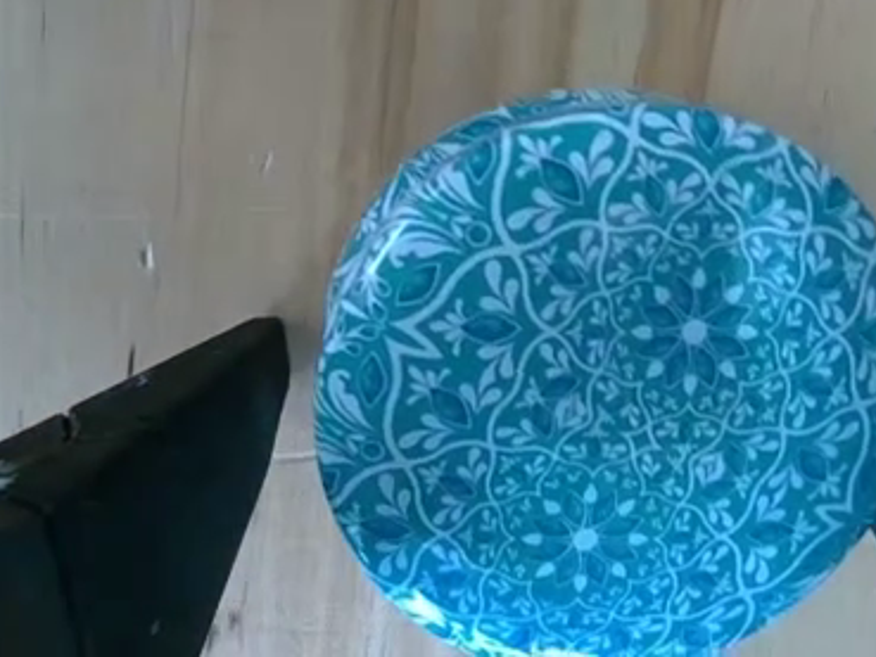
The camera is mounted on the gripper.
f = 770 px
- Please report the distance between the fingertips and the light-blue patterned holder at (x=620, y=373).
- Roughly 32 mm.
